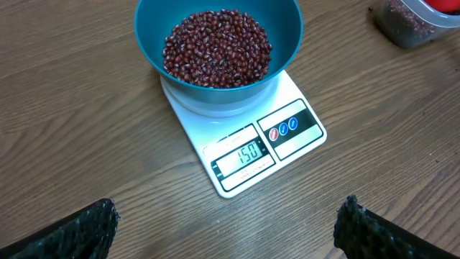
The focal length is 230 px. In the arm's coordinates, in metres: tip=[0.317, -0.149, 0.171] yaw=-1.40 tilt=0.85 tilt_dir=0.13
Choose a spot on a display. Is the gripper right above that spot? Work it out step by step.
Display: pixel (248, 152)
Where the gripper would land: (220, 221)
Gap right in the picture: about 0.029 m
Gap up in the picture: about 0.075 m
Picture right, in the arm's axes = (cos(yaw), sin(yaw)) = (cos(-1.40), sin(-1.40)) = (0.170, -0.985)
Picture up, in the arm's axes = (-sin(yaw), cos(yaw)) = (0.985, 0.170)
Move = gap right * picture right + gap up * picture up = 0.029 * (0.170, -0.985) + 0.075 * (0.985, 0.170) = (0.079, -0.016) m
Goal = tip + move = (0.317, -0.149) + (0.079, -0.016) = (0.396, -0.165) m
Length of the move = sqrt(0.079^2 + (-0.016)^2) = 0.081 m
Lined up (within 0.02 m)? 0.081 >= 0.02, so no
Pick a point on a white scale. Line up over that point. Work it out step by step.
White scale: pixel (251, 134)
Where the gripper would land: (220, 221)
Gap right in the picture: about 0.034 m
Gap up in the picture: about 0.097 m
Picture right, in the arm's axes = (cos(yaw), sin(yaw)) = (cos(-1.40), sin(-1.40)) = (0.170, -0.985)
Picture up, in the arm's axes = (-sin(yaw), cos(yaw)) = (0.985, 0.170)
Move = gap right * picture right + gap up * picture up = 0.034 * (0.170, -0.985) + 0.097 * (0.985, 0.170) = (0.101, -0.017) m
Goal = tip + move = (0.317, -0.149) + (0.101, -0.017) = (0.418, -0.166) m
Length of the move = sqrt(0.101^2 + (-0.017)^2) = 0.102 m
Lined up to begin with (within 0.02 m)? 0.102 >= 0.02, so no
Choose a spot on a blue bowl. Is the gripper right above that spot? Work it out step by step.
Blue bowl: pixel (277, 14)
Where the gripper would land: (220, 221)
Gap right in the picture: about 0.056 m
Gap up in the picture: about 0.221 m
Picture right, in the arm's axes = (cos(yaw), sin(yaw)) = (cos(-1.40), sin(-1.40)) = (0.170, -0.985)
Picture up, in the arm's axes = (-sin(yaw), cos(yaw)) = (0.985, 0.170)
Move = gap right * picture right + gap up * picture up = 0.056 * (0.170, -0.985) + 0.221 * (0.985, 0.170) = (0.227, -0.018) m
Goal = tip + move = (0.317, -0.149) + (0.227, -0.018) = (0.544, -0.167) m
Length of the move = sqrt(0.227^2 + (-0.018)^2) = 0.228 m
Lined up (within 0.02 m)? 0.228 >= 0.02, so no
